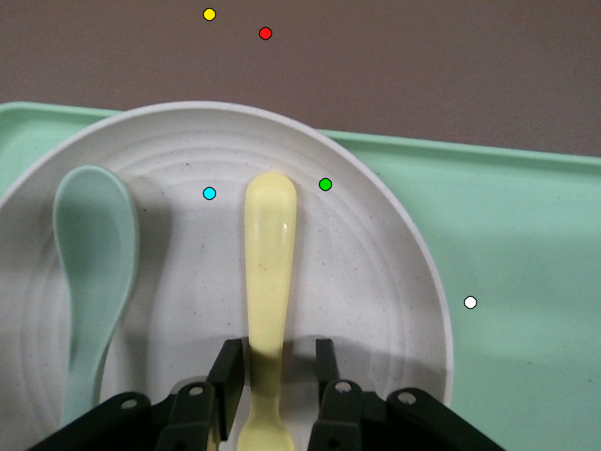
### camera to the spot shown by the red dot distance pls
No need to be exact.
It's 17 cm away.

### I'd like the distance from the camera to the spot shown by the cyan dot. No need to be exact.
Roughly 16 cm from the viewpoint.

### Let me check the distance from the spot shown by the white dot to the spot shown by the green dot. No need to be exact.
That's roughly 8 cm.

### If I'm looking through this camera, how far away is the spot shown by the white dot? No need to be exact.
Approximately 16 cm.

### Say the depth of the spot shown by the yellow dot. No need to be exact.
About 17 cm from the camera.

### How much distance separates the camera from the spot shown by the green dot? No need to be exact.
15 cm from the camera.

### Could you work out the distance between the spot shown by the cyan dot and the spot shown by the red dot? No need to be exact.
Looks like 8 cm.

